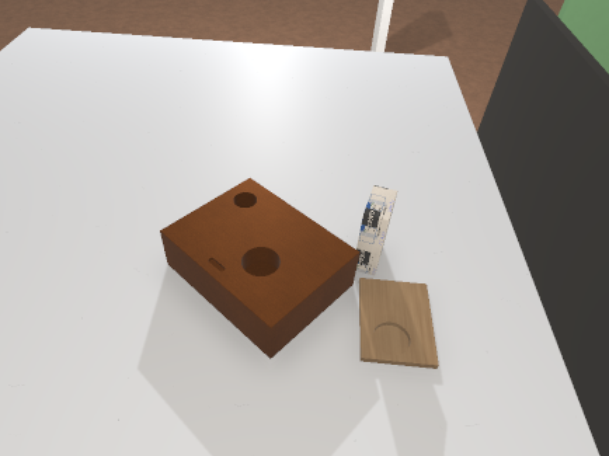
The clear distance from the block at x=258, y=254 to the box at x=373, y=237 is 19 mm.
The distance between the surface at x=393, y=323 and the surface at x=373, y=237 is 107 mm.
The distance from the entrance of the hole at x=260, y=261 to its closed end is 29 mm.
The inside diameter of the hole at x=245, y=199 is 32 mm.
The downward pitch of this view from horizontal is 45°.
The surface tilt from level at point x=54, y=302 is 0°.
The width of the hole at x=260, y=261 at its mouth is 46 mm.
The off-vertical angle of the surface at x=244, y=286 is 90°.
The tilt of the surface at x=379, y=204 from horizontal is 0°.
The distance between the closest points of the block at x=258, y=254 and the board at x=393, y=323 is 8 mm.
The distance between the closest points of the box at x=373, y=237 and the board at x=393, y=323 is 11 mm.
